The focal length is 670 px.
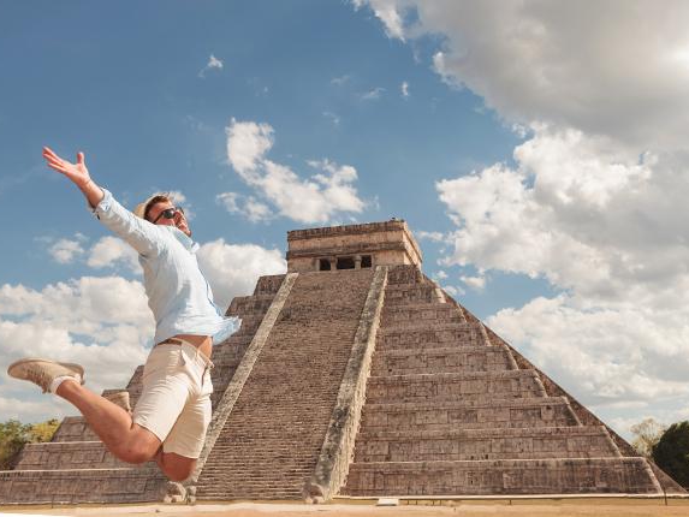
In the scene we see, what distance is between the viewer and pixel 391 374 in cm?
2233

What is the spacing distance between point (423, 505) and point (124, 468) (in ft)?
32.3

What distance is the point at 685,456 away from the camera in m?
29.4

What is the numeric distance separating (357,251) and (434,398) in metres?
12.2

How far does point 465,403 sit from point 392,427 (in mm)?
2329

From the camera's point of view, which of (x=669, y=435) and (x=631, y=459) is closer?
(x=631, y=459)

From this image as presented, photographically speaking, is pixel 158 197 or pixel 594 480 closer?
pixel 158 197

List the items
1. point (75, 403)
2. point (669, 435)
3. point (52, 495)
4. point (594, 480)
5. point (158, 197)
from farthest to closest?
1. point (669, 435)
2. point (52, 495)
3. point (594, 480)
4. point (158, 197)
5. point (75, 403)

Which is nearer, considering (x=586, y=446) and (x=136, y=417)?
(x=136, y=417)

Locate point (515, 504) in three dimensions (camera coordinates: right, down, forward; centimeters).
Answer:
(375, 540, 1463)

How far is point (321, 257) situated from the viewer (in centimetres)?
3188

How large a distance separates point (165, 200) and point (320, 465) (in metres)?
13.7

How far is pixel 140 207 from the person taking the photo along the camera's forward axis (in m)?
4.89

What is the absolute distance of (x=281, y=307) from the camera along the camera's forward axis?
27486 mm

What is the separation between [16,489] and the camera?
2016 cm

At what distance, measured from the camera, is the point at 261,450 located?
61.9 feet

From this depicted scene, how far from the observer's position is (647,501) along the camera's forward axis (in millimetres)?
14993

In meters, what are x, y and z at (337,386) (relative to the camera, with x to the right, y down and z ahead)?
(-0.23, 4.05, 21.06)

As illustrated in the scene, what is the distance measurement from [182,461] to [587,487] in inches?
583

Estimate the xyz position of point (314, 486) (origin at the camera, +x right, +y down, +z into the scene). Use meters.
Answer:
(-0.73, 5.55, 16.22)

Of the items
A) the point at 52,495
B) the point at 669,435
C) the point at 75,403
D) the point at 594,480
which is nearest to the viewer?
the point at 75,403

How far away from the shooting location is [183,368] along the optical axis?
4247 millimetres

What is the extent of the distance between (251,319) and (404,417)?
9462mm
